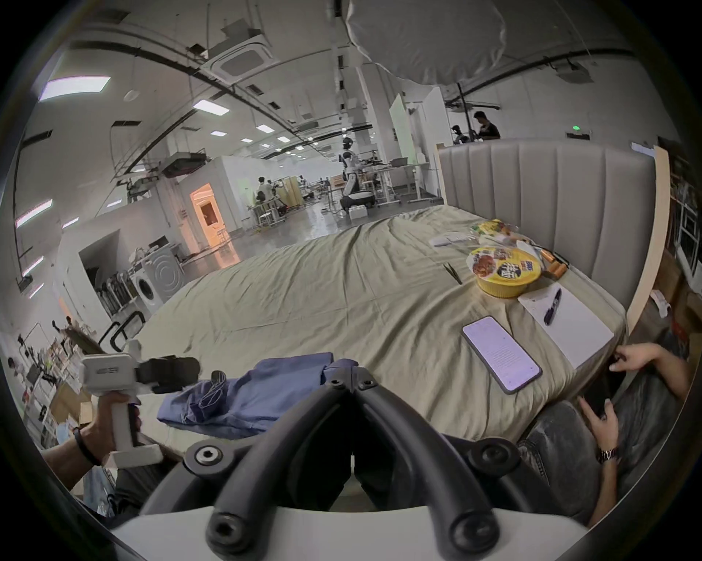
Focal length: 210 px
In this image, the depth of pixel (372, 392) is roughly 3.2 inches.
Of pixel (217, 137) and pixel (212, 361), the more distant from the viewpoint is pixel (217, 137).
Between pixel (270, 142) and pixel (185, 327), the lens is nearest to pixel (185, 327).
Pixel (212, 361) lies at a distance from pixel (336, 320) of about 14.0 inches.
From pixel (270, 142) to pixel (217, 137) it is 82.2 inches.
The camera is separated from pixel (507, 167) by 20.5 inches.
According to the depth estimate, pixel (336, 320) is 19.0 inches from the camera.
